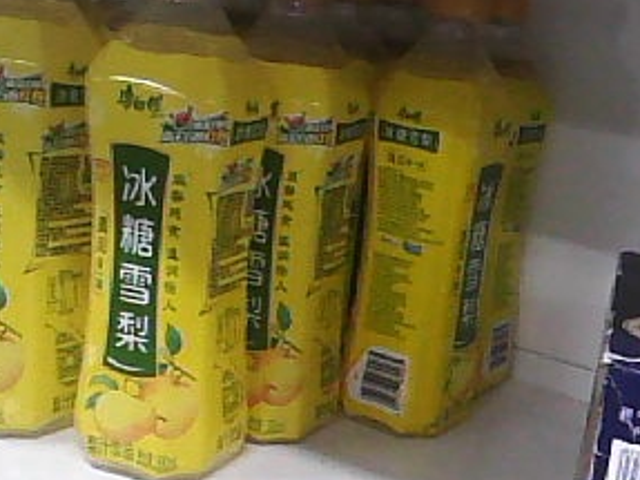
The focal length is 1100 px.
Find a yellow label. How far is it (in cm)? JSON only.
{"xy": [5, 72], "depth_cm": 42.2}
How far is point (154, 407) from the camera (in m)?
0.444
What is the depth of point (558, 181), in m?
0.600
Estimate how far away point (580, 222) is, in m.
0.601
